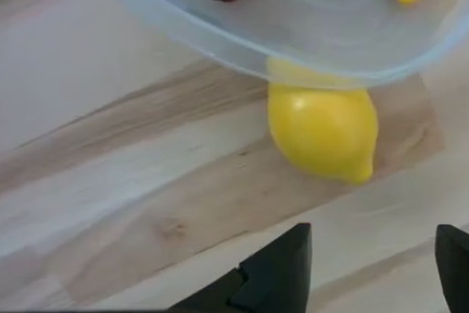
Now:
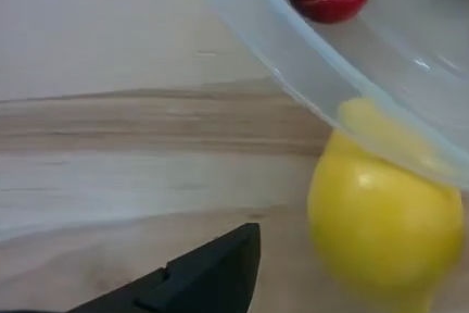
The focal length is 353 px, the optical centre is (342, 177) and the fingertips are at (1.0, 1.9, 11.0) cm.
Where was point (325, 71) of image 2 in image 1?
[237, 46]
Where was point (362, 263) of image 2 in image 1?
[316, 156]
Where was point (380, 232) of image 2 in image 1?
[319, 133]
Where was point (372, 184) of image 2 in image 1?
[305, 105]
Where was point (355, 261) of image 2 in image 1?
[312, 156]
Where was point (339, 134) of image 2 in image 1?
[272, 81]
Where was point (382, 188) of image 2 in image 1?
[312, 106]
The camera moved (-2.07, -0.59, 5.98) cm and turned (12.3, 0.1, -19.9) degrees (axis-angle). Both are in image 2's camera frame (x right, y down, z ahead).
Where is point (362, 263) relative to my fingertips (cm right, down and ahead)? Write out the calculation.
In image 1: (316, 156)
Lens distortion: small
Corrected for the turn = (316, 156) rotated by (-12.3, -0.1, 19.9) degrees = (311, 223)
Shift in x = 311 - 362 = -51 px
Pixels from centre = 311 - 342 = -31 px
Depth = (focal length · move right - pixels from centre · move ahead) / shift = (353 · (-2.07) - (-31) · 5.98) / (-51) = (-730.71 - (-185.38)) / (-51) = -545.33 / (-51) = 10.7 cm
Right of the camera = (x - centre x) · depth / focal length = (362 - 342) · 10.7 / 353 = 0.6 cm
Down from the camera = (y - centre y) · depth / focal length = (263 - 177) · 10.7 / 353 = 2.6 cm
From the fingertips = (right, down, depth) - fingertips = (0.6, 2.6, 10.7) - (1.0, 1.9, 11.0) = (-0.4, 0.7, -0.3) cm
Is that point where the fingertips would close? yes
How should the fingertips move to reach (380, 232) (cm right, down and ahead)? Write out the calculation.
In image 1: (319, 133)
Lens distortion: small
Corrected for the turn = (319, 133) rotated by (-12.3, -0.1, 19.9) degrees = (322, 202)
Shift in x = 322 - 380 = -58 px
Pixels from centre = 322 - 342 = -20 px
Depth = (focal length · move right - pixels from centre · move ahead) / shift = (353 · (-2.07) - (-20) · 5.98) / (-58) = (-730.71 - (-119.6)) / (-58) = -611.11 / (-58) = 10.5 cm
Right of the camera = (x - centre x) · depth / focal length = (380 - 342) · 10.5 / 353 = 1.1 cm
Down from the camera = (y - centre y) · depth / focal length = (232 - 177) · 10.5 / 353 = 1.6 cm
From the fingertips = (right, down, depth) - fingertips = (1.1, 1.6, 10.5) - (1.0, 1.9, 11.0) = (0.1, -0.3, -0.5) cm
Is that point where the fingertips would close? yes
